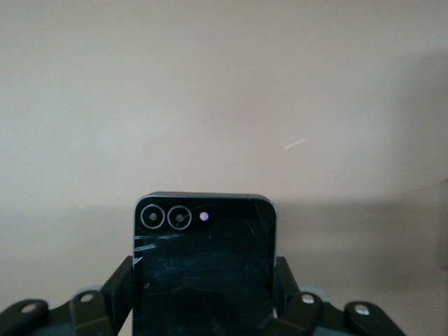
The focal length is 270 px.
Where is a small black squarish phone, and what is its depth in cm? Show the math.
Position in the image: (204, 246)
Endpoints: (133, 264), (274, 264)
Size in pixels = 274 - 133 = 141 px
Actual size ≈ 7.3 cm
Depth = focal length * actual size / size in pixels = 270 * 7.3 / 141 = 14.0 cm
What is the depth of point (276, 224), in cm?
14.6
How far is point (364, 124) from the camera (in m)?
0.26
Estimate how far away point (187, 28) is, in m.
0.25
